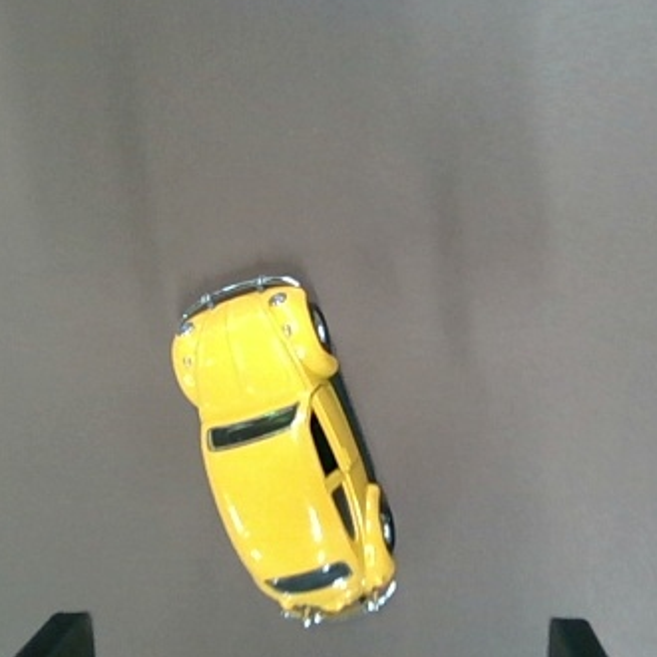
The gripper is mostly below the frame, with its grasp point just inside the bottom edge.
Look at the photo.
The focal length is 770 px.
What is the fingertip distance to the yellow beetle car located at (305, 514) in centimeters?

6.2

